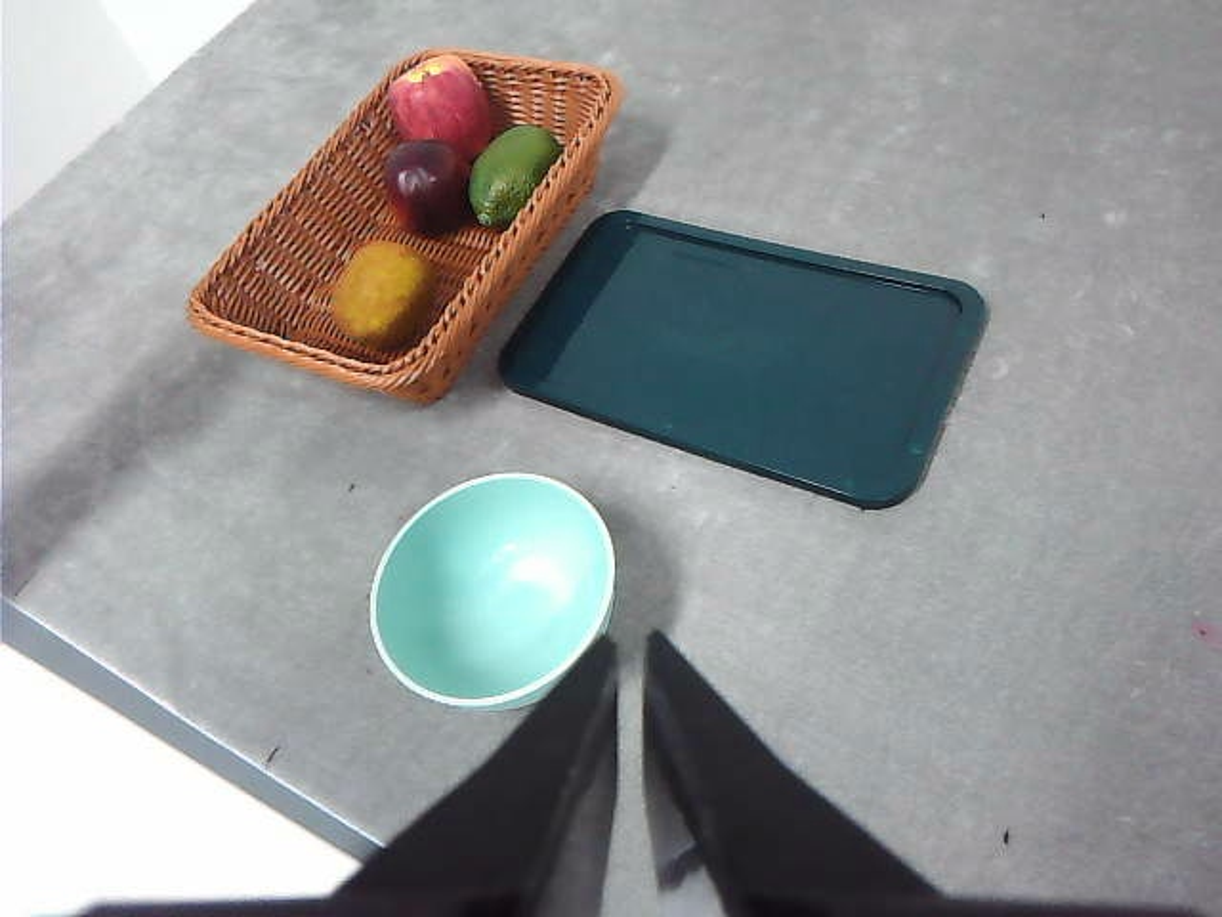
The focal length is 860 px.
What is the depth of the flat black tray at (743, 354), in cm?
55.6
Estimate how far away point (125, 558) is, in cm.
52.7
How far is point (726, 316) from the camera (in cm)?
54.0
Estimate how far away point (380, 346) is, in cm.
55.5
